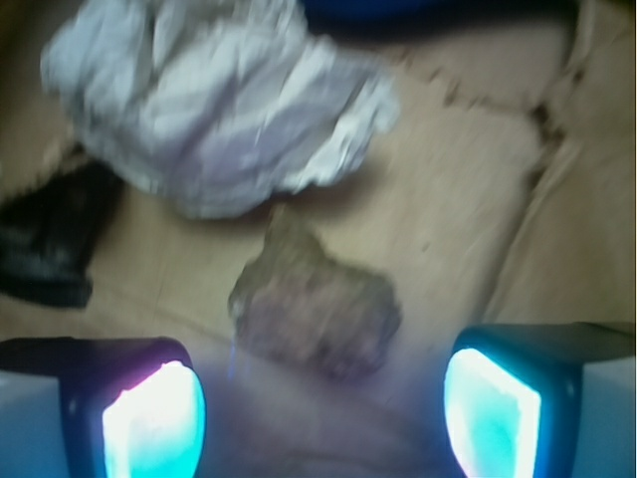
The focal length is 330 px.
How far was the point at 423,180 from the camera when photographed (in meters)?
0.087

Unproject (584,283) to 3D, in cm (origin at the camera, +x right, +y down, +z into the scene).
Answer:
(6.9, 1.0, 7.5)

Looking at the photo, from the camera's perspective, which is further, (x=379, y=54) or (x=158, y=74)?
(x=379, y=54)

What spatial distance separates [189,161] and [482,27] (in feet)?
0.293

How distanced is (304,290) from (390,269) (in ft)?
0.109

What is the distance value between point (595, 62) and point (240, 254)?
107mm

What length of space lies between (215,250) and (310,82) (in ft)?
0.169

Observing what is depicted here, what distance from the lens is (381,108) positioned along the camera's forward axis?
6.6 centimetres

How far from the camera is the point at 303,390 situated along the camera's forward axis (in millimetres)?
85

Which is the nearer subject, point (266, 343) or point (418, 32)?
point (266, 343)

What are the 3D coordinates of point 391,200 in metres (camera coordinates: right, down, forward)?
(0.024, -0.012, 0.087)

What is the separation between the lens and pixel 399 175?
8.8cm

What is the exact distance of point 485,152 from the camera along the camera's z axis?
0.278ft

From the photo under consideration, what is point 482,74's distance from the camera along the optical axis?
8.6cm

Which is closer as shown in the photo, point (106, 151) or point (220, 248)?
point (106, 151)

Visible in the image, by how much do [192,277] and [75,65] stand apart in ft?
0.186

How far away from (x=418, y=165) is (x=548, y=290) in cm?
4.5

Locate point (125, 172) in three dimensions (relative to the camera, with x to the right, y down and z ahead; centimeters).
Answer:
(-3.7, -1.5, 6.8)

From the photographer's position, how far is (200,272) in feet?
0.301

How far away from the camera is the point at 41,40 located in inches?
4.17

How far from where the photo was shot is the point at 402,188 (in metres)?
0.087
